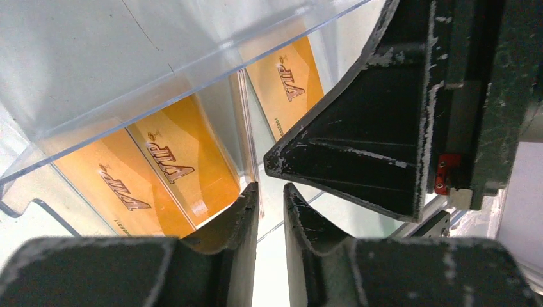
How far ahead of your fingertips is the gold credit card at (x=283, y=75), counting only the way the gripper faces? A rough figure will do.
0.09m
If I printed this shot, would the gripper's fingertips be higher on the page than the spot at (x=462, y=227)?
yes
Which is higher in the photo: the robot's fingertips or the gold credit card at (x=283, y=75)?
the gold credit card at (x=283, y=75)
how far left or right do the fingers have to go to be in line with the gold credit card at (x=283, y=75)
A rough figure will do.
right 0.01m
